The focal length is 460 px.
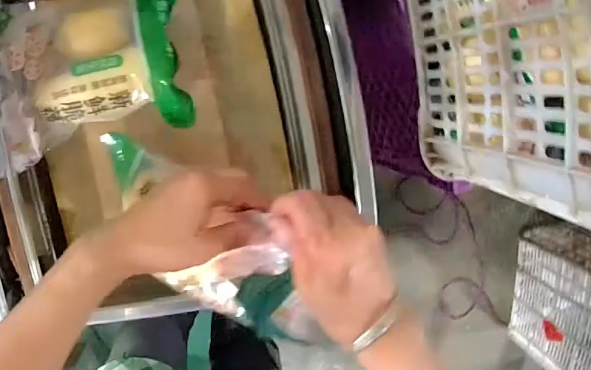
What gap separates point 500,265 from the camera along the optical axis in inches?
53.38

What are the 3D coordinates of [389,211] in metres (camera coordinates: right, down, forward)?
(0.238, 0.063, 1.127)

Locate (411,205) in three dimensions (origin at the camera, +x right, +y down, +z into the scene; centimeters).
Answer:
(31.0, 5.1, 117.5)

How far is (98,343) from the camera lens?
1.037 m

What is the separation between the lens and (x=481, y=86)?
41.4 cm

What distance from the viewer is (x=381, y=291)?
31.1 centimetres

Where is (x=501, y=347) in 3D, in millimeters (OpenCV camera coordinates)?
(767, 528, 1418)

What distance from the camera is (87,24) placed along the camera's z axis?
0.445m

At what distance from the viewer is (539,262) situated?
4.074ft

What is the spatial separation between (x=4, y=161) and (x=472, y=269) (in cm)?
126.4

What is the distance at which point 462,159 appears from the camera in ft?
1.513

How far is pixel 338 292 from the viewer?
0.299 metres

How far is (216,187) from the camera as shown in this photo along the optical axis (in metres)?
0.327
